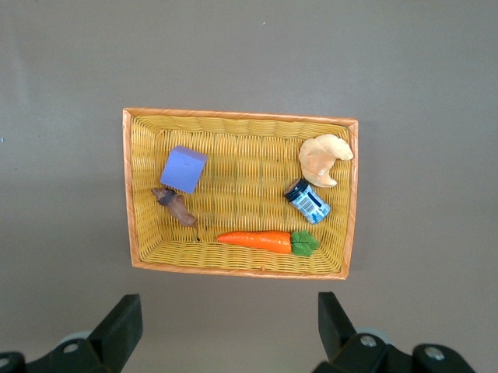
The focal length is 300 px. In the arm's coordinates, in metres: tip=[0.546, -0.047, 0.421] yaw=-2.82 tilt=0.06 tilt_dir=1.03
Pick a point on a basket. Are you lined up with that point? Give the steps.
Basket: pixel (251, 149)
Spot straight below the gripper: (253, 184)
Error right in the picture: about -0.003 m
Error up in the picture: about 0.066 m
Picture right, in the arm's axes = (cos(yaw), sin(yaw)) = (cos(-2.82), sin(-2.82)) = (-0.949, -0.316)
Picture up, in the arm's axes = (-sin(yaw), cos(yaw)) = (0.316, -0.949)
Move = error right * picture right + error up * picture up = -0.003 * (-0.949, -0.316) + 0.066 * (0.316, -0.949) = (0.024, -0.062) m
New position = tip + move = (0.546, -0.047) + (0.024, -0.062) = (0.570, -0.109) m
Distance to move = sqrt(0.024^2 + (-0.062)^2) = 0.066 m
Lined up (within 0.02 m)? 0.066 >= 0.02, so no
